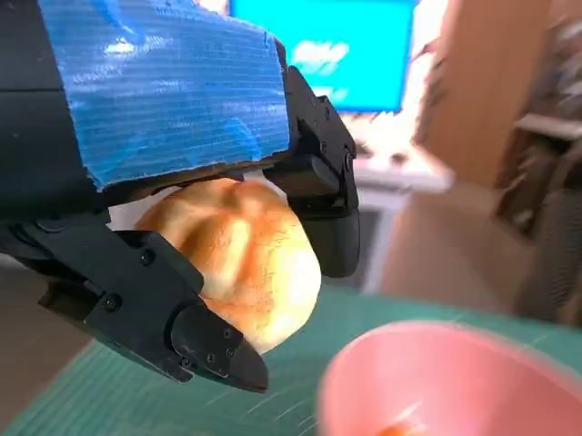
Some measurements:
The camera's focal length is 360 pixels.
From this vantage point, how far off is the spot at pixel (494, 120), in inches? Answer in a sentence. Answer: The spot at pixel (494, 120) is at a depth of 127.0 in.
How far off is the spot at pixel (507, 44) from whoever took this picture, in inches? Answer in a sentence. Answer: The range from the camera to the spot at pixel (507, 44) is 119.1 in.
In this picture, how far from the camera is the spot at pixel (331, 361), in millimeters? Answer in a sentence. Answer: Relative to the camera, the spot at pixel (331, 361) sits at a depth of 372 mm.
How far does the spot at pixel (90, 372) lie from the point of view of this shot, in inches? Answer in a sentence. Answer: In camera coordinates, the spot at pixel (90, 372) has a depth of 12.6 in.
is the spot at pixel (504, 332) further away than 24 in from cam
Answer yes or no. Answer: no
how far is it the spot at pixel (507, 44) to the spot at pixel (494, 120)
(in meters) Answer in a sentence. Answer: Measured in 3D, the distance from the spot at pixel (507, 44) to the spot at pixel (494, 120) is 0.632 m.
